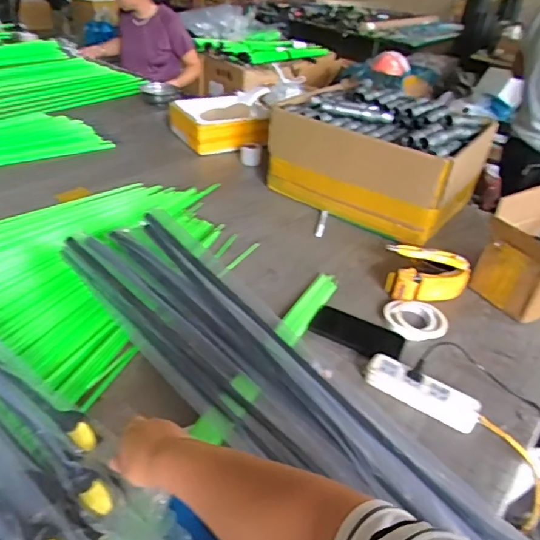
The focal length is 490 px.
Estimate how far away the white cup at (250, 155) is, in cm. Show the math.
Edges: (251, 144), (251, 167)
Physical size ≈ 6.7 cm
Size in the image = 167 - 144 = 23 px
Distance from the camera = focal length × physical size / size in the image = 490 × 6.7 / 23 = 142.7 cm
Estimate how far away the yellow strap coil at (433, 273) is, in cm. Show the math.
Edges: (388, 274), (469, 279)
Physical size ≈ 16.1 cm
Size in the image = √((469 - 388)² + (279 - 274)²) = 81 px
Distance from the camera = focal length × physical size / size in the image = 490 × 16.1 / 81 = 97.4 cm
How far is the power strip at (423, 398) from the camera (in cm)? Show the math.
Edges: (367, 364), (478, 422)
Physical size ≈ 19.7 cm
Size in the image = √((478 - 367)² + (422 - 364)²) = 125 px
Distance from the camera = focal length × physical size / size in the image = 490 × 19.7 / 125 = 77.2 cm
